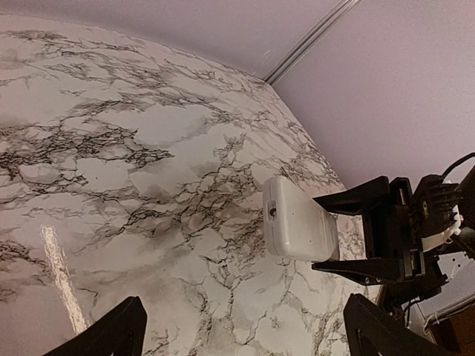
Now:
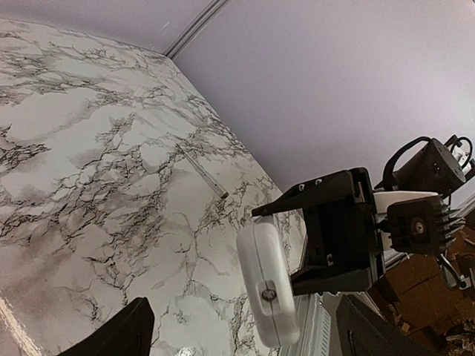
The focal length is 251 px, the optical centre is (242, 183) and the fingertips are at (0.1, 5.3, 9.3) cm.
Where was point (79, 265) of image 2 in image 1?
[196, 261]
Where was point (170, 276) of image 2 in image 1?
[271, 284]
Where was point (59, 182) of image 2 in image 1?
[182, 187]
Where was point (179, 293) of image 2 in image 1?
[276, 301]
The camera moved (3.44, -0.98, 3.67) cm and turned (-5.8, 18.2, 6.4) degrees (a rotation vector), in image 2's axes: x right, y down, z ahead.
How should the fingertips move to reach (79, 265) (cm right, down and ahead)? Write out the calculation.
In image 1: (196, 261)
Lens distortion: too large to triangulate
Estimated depth ≈ 18.5 cm
Right of the camera ≈ -14.6 cm
Down from the camera ≈ 7.4 cm
From the fingertips = (right, down, depth) - fingertips = (-14.6, 7.4, 18.5) - (0.1, 5.3, 9.3) = (-14.7, 2.1, 9.2) cm
Would the fingertips close on that exact spot? no
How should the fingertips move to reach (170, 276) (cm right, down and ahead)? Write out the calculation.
In image 1: (271, 284)
Lens distortion: too large to triangulate
Estimated depth ≈ 25.8 cm
Right of the camera ≈ -8.0 cm
Down from the camera ≈ 10.3 cm
From the fingertips = (right, down, depth) - fingertips = (-8.0, 10.3, 25.8) - (0.1, 5.3, 9.3) = (-8.1, 5.0, 16.5) cm
Would the fingertips close on that exact spot? no
